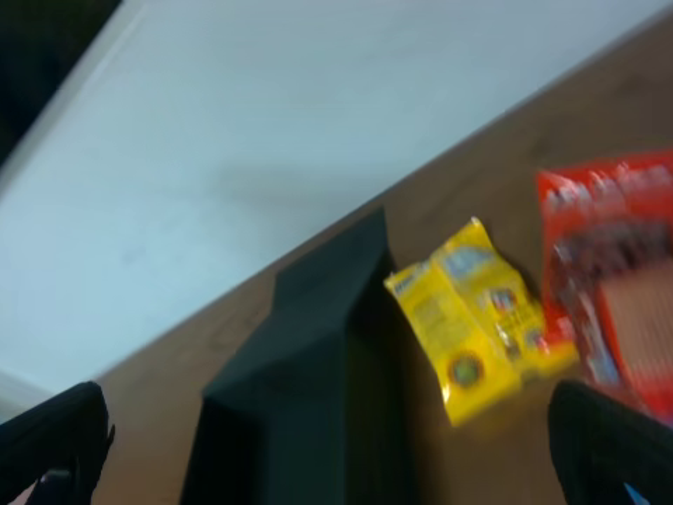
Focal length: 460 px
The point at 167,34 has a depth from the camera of 51.3 cm.
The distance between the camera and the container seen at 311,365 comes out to 43.0 cm.
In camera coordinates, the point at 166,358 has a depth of 82.5 cm.
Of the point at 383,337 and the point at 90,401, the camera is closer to the point at 90,401.
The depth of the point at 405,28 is 49.8 cm.
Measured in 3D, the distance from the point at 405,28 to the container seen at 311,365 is 37.2 cm.
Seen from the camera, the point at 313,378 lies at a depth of 44.6 cm.
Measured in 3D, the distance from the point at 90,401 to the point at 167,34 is 53.0 cm.
